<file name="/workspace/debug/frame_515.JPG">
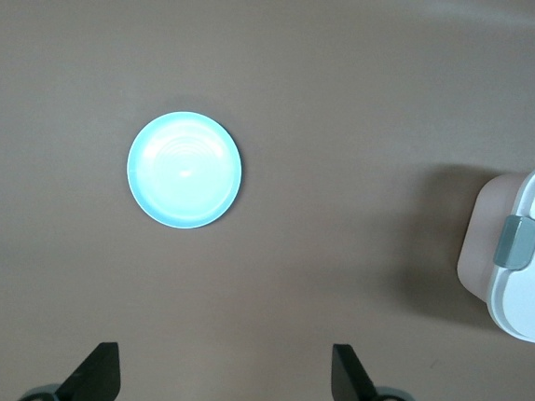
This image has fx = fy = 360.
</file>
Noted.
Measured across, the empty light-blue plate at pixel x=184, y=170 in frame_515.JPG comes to 0.186 m.
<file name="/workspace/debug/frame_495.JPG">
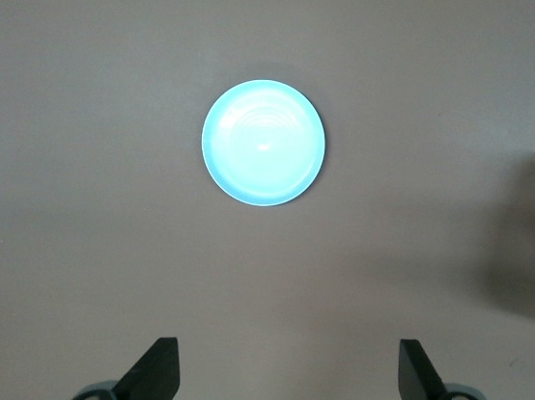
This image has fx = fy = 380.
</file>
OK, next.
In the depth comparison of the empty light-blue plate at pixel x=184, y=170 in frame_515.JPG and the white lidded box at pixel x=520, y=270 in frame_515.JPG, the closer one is the white lidded box.
